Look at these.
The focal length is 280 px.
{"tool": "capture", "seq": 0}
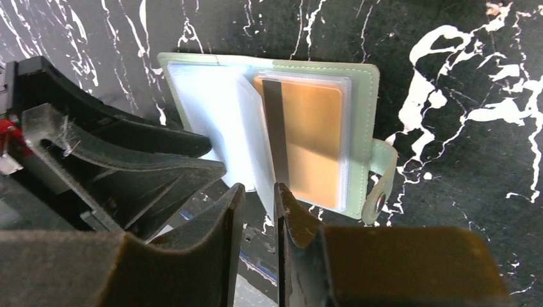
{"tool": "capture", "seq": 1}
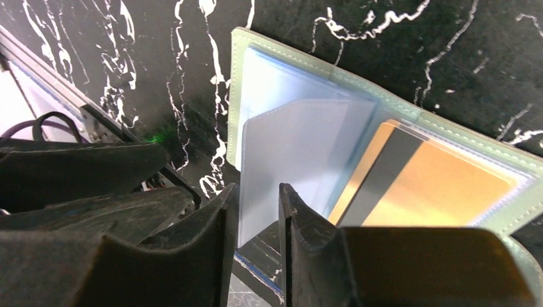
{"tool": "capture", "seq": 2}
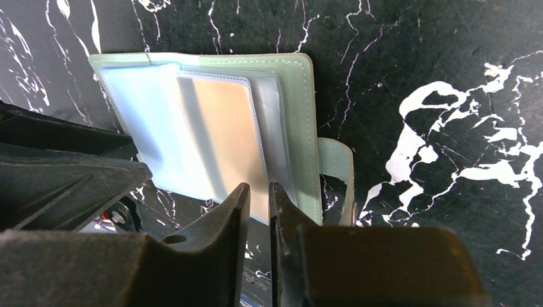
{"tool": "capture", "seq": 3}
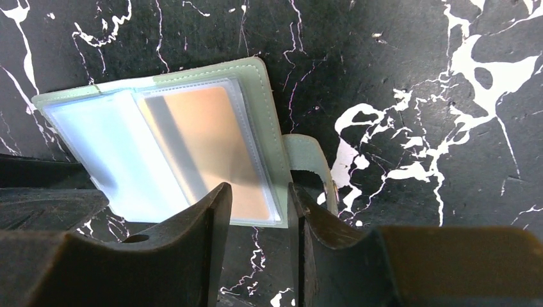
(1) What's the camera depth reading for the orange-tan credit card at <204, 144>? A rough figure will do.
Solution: 15 cm
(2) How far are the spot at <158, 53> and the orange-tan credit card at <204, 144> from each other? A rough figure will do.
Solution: 5 cm
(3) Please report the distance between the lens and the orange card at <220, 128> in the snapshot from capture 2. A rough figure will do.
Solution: 15 cm
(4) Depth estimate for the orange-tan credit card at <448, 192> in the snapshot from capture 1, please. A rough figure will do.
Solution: 12 cm
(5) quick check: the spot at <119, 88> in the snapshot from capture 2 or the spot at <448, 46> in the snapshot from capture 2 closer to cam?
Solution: the spot at <448, 46> in the snapshot from capture 2
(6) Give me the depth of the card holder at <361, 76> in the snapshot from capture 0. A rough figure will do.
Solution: 14 cm
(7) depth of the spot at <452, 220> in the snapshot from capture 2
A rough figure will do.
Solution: 13 cm
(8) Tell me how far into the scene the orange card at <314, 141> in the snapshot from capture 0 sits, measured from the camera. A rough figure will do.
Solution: 17 cm
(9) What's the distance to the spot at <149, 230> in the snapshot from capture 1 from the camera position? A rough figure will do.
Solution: 13 cm
